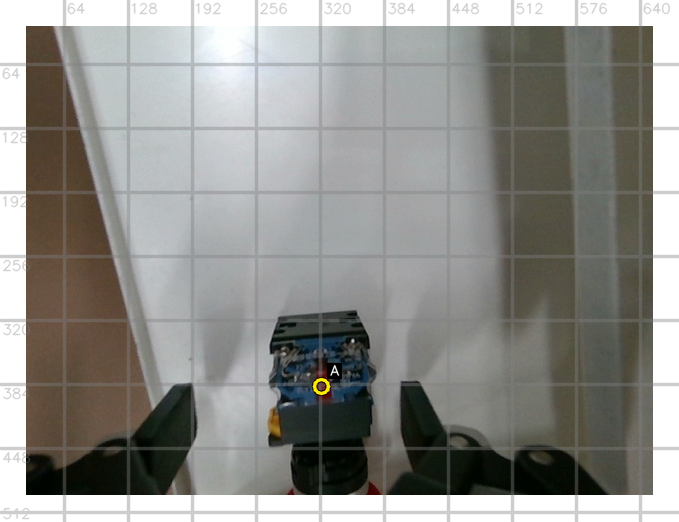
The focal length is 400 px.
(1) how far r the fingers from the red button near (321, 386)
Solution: ~37 millimeters
